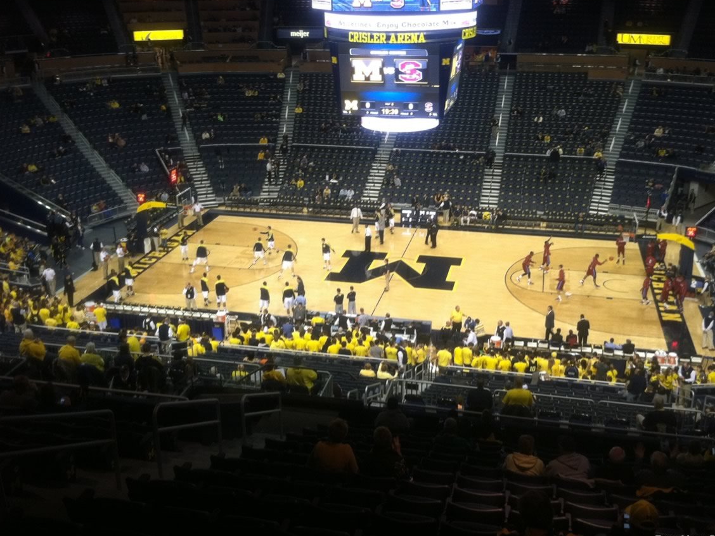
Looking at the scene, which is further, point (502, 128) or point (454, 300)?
point (502, 128)

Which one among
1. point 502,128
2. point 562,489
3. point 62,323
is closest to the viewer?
point 562,489

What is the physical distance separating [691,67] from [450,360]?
1142 inches

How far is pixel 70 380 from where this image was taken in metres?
12.8

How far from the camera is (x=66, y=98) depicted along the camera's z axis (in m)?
40.9

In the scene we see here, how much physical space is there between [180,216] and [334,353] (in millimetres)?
18902

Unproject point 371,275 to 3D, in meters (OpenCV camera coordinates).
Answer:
(0.57, 0.31, 30.78)

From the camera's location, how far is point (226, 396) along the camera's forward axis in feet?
38.3

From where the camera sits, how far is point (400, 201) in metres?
39.2

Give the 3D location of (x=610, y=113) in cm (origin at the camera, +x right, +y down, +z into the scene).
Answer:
(1335, -819, 4078)

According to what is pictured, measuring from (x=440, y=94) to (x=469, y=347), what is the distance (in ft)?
34.7

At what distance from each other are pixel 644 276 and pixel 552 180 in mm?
9515

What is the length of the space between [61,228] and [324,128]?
53.2ft

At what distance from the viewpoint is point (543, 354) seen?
22513 millimetres

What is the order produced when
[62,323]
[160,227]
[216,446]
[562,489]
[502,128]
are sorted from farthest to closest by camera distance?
[502,128] > [160,227] > [62,323] > [216,446] > [562,489]

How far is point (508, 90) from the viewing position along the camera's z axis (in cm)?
4356

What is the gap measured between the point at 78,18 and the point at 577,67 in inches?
1184

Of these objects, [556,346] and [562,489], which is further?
[556,346]

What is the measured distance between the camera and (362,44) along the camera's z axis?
90.5ft

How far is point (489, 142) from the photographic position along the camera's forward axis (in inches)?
1616

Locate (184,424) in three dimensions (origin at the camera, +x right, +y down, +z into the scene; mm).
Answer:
(-2441, 2209, 11106)

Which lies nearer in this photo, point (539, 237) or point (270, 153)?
point (539, 237)

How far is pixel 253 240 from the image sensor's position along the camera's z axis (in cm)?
3501
